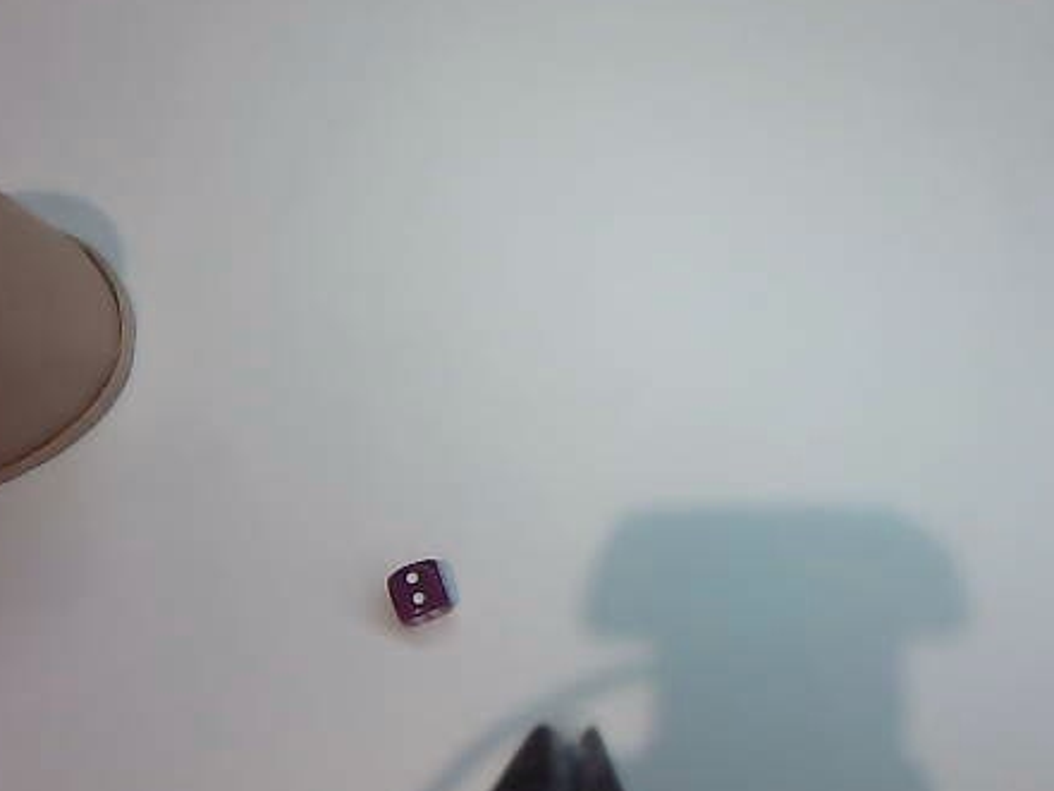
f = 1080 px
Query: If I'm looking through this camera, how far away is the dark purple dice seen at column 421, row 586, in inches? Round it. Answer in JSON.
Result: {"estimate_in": 10}
